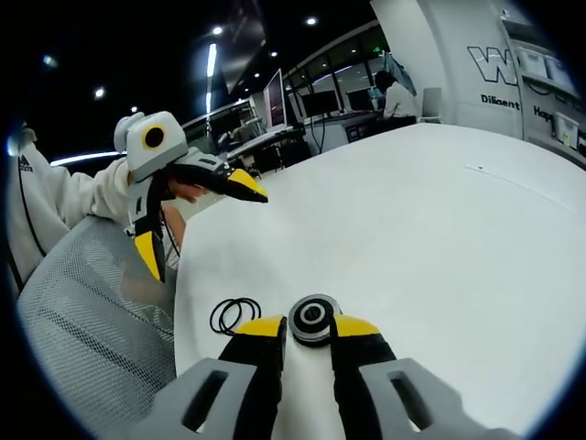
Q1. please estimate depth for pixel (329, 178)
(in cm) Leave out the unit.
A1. 41.4

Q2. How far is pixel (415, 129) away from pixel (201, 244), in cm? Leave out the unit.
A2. 88.8

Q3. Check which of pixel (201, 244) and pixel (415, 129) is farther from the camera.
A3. pixel (415, 129)

